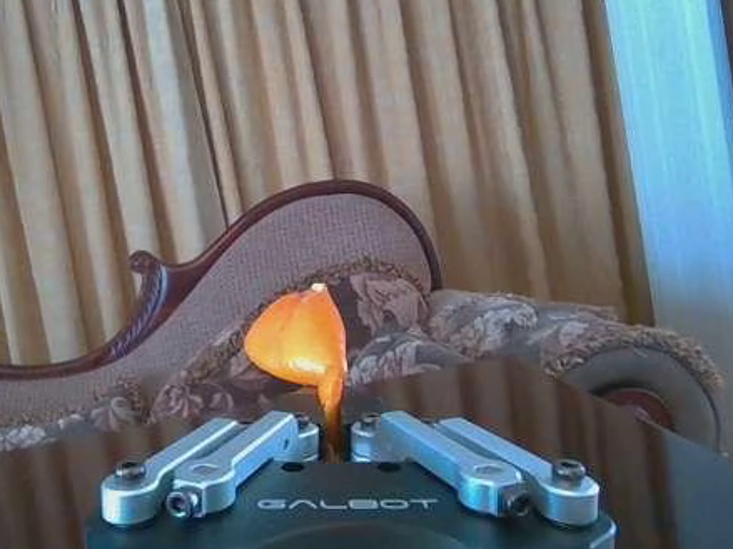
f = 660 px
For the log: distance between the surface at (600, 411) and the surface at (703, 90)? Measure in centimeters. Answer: The distance is about 153.4 centimeters.
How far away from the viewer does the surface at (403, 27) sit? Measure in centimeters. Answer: Approximately 236.0 centimeters.
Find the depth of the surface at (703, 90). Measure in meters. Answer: It's 1.742 meters away.
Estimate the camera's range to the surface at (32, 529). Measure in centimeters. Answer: The surface at (32, 529) sits about 40.2 centimeters away.
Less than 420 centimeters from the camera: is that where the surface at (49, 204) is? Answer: yep
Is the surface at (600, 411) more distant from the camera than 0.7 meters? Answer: nope
